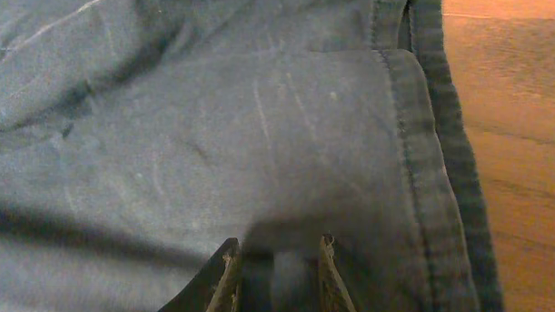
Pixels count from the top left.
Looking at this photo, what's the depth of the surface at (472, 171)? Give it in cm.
8.9 centimeters
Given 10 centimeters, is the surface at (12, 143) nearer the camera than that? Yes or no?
no
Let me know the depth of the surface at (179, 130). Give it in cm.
11.1 centimeters
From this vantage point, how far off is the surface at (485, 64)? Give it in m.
0.107 meters
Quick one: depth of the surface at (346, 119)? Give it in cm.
9.9 centimeters
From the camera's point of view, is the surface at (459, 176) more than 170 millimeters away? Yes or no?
no
